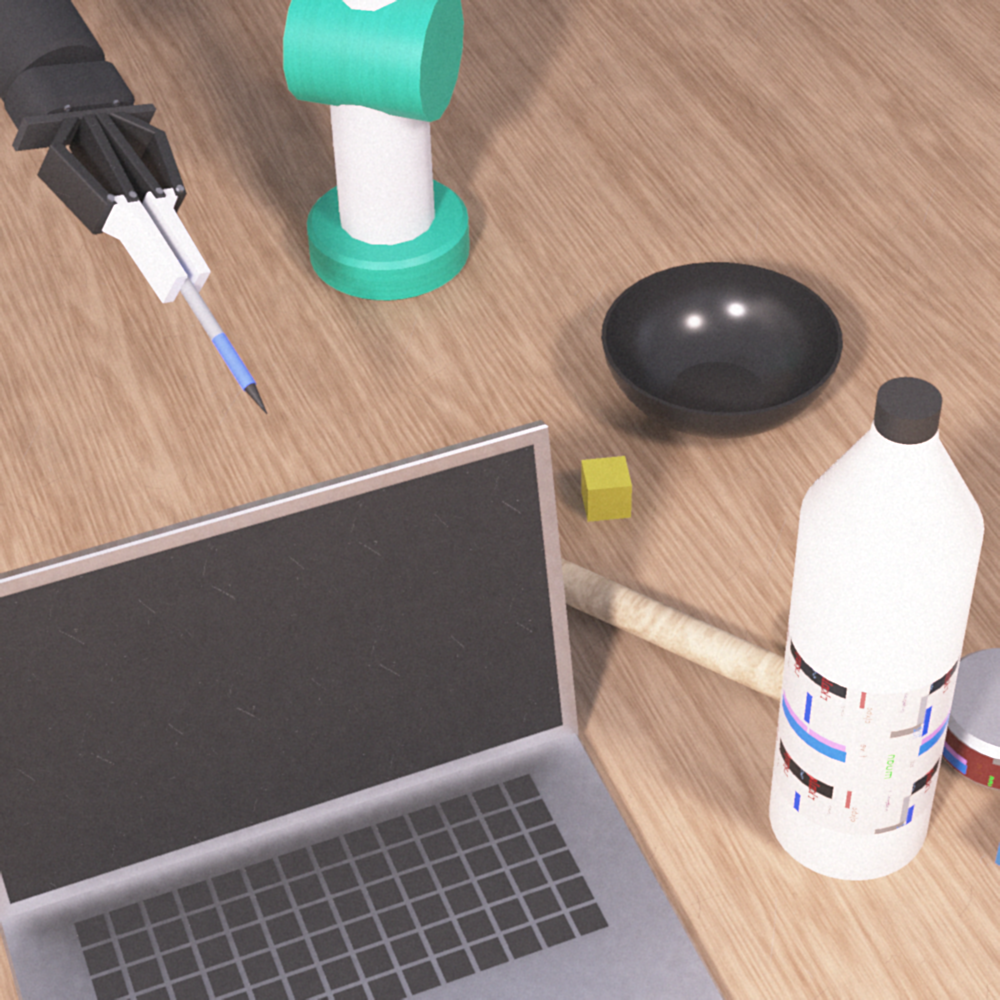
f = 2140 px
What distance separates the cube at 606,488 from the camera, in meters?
1.35
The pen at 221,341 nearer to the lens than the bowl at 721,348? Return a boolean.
True
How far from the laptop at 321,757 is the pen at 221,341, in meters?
0.24
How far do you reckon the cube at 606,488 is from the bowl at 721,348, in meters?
0.18
